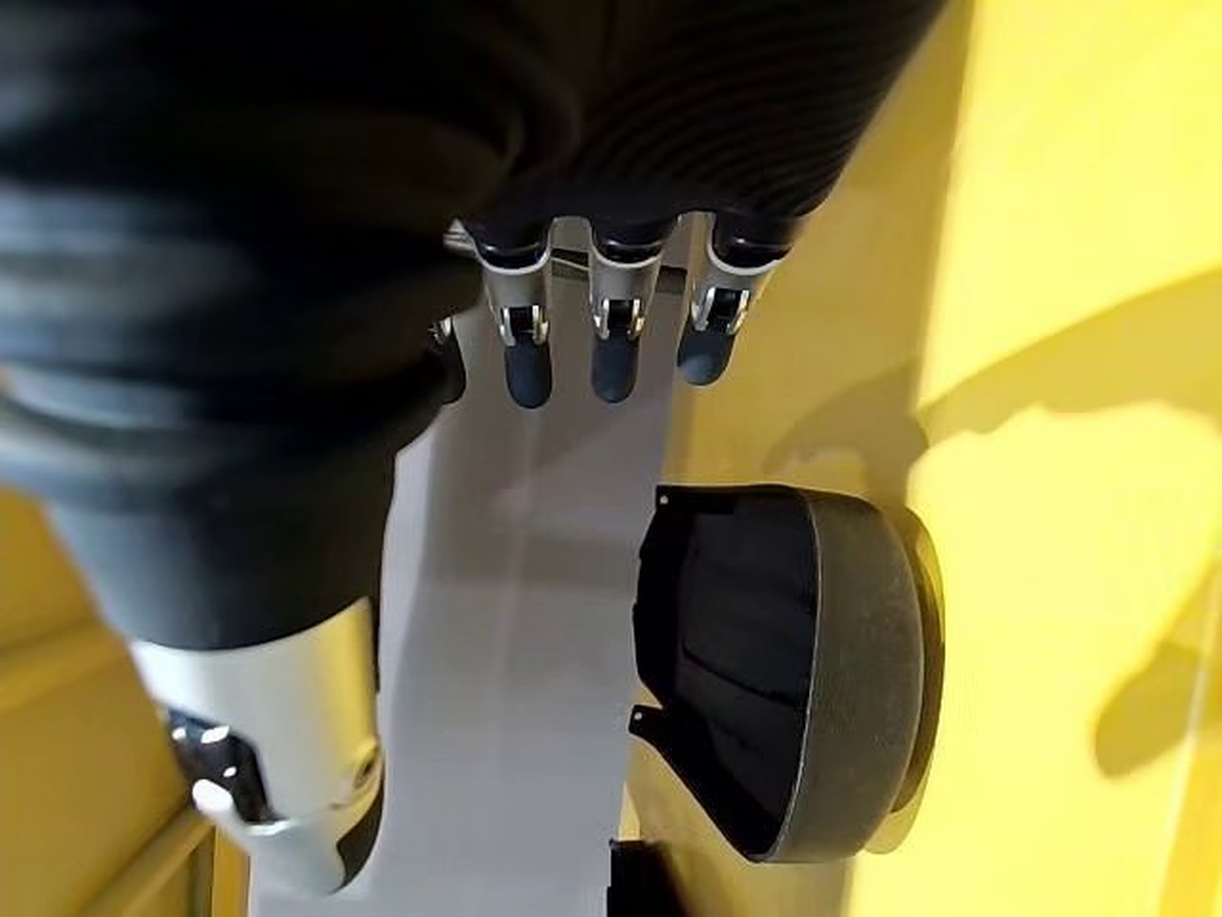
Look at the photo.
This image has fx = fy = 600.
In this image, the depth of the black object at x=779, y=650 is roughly 12.4 in.
